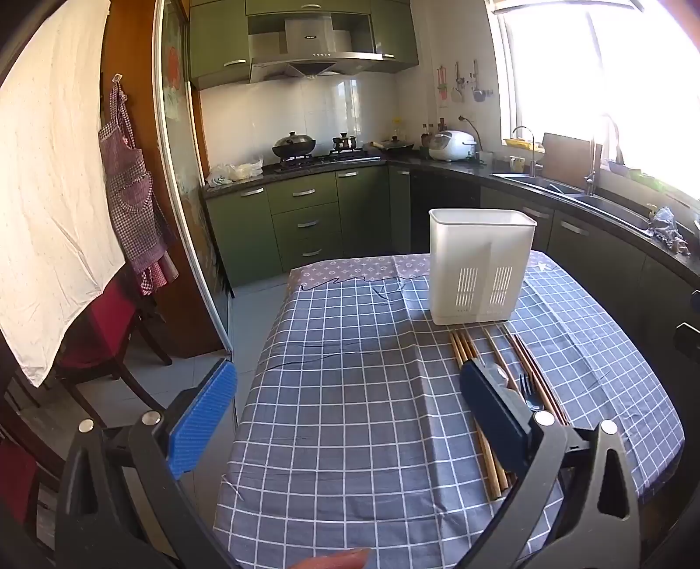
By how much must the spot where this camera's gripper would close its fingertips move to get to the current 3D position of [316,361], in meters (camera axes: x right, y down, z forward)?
(-0.040, 0.064, 0.213)

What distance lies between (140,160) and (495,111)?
1.981m

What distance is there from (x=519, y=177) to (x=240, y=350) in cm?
176.1

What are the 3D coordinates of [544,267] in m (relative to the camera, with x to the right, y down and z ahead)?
(0.437, -0.043, 0.483)

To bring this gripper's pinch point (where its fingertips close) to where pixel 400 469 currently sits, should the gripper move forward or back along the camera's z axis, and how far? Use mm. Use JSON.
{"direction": "forward", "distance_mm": 77}

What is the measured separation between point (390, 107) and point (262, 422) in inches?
102.02

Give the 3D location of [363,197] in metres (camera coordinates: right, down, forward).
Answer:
(0.113, -0.637, 1.844)

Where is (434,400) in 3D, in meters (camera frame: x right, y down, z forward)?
(0.097, 0.127, 0.272)

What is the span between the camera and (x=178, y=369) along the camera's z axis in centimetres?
126.2

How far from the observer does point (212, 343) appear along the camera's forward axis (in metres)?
1.330

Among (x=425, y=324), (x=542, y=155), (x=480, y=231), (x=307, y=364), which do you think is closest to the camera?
(x=480, y=231)

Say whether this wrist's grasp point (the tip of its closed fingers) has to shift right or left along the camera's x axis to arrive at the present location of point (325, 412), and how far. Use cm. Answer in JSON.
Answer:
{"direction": "left", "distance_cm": 2.4}

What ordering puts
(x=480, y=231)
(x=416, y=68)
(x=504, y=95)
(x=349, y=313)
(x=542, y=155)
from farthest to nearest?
(x=416, y=68) > (x=504, y=95) > (x=542, y=155) > (x=349, y=313) > (x=480, y=231)

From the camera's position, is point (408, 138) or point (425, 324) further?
point (408, 138)

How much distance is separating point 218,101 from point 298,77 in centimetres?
66.9

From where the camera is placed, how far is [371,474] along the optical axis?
0.207 metres

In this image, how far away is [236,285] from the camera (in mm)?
1835

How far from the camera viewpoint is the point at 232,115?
1663mm

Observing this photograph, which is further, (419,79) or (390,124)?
(390,124)

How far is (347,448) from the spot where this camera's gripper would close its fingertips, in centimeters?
16.3

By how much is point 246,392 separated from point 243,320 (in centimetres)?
59.3

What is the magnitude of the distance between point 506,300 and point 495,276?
51mm

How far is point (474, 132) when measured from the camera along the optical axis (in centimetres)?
152.6

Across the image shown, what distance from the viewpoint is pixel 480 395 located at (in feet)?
0.264

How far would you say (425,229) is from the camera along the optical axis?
162.9 cm

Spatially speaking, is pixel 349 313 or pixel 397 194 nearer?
pixel 349 313

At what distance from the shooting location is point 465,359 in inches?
12.20
